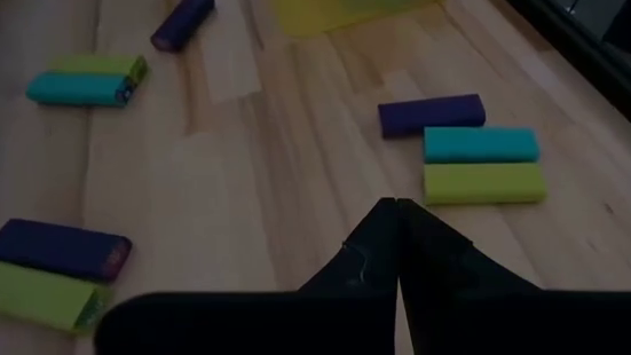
**Question:** Does the purple block located at (455, 110) lie within pixel columns 0 to width / 2?
a) no
b) yes
**Answer:** a

**Question:** Does the right half of the photo contain less or more of the purple block located at (455, 110) than the left half?
a) less
b) more
**Answer:** b

